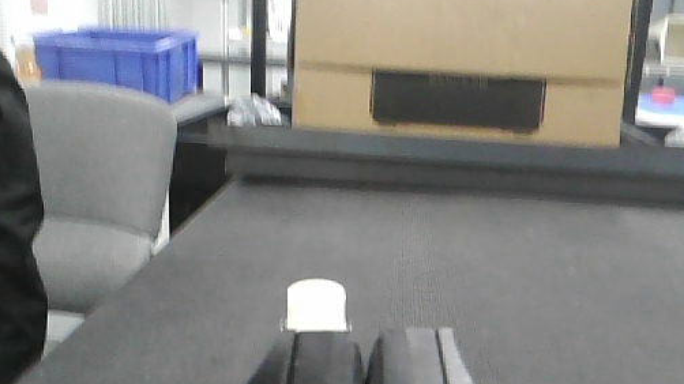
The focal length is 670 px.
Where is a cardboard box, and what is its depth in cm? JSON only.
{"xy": [483, 59], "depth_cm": 94.4}
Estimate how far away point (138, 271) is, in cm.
65.1
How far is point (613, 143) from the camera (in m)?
0.976
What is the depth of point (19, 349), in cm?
73.6
